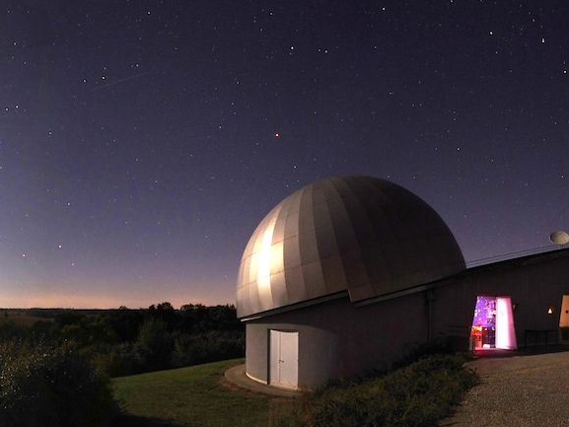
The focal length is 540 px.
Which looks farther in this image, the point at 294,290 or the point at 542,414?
the point at 294,290

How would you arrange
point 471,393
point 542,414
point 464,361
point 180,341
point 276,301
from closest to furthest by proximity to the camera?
1. point 542,414
2. point 471,393
3. point 464,361
4. point 276,301
5. point 180,341

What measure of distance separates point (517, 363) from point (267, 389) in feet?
23.3

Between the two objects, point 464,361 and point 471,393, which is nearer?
point 471,393

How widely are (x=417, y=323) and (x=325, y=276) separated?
3.15 meters

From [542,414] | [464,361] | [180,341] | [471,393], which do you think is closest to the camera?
[542,414]

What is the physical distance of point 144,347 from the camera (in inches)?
1198

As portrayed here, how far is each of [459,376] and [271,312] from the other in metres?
6.48

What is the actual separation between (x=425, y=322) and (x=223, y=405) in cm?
686

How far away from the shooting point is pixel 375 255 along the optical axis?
17.4 meters

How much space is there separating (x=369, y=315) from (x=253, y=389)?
4.35m

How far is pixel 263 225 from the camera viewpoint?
20.6 m

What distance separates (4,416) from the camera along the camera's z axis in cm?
1066

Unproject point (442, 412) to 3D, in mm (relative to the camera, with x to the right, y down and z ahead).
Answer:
(2691, 3507, 10164)

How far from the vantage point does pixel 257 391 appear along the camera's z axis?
1709cm

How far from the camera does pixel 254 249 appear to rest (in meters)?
20.1

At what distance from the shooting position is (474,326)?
2101 cm

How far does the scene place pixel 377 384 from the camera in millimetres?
13891

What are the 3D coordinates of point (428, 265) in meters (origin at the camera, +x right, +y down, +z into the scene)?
(4.39, 1.66, 18.10)

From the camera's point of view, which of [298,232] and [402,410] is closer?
[402,410]

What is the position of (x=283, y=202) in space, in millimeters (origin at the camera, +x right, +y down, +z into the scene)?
(-129, -391, 20665)

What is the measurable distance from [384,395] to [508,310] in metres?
9.50

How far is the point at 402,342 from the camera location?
17352 millimetres
